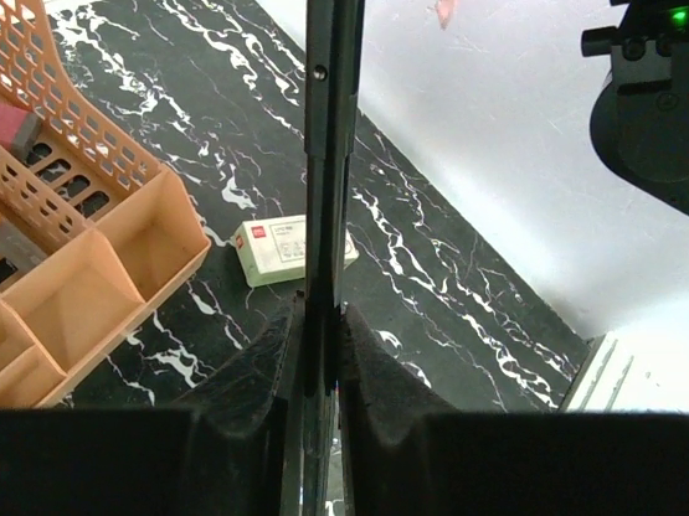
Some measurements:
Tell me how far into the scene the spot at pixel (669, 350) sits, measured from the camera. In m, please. Somewhere near 0.664 meters.
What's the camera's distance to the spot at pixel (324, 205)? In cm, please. Approximately 10.7 centimeters.
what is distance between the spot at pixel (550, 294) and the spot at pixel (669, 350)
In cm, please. Estimated: 15.2 centimeters.
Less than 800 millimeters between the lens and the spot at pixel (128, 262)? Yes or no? Yes
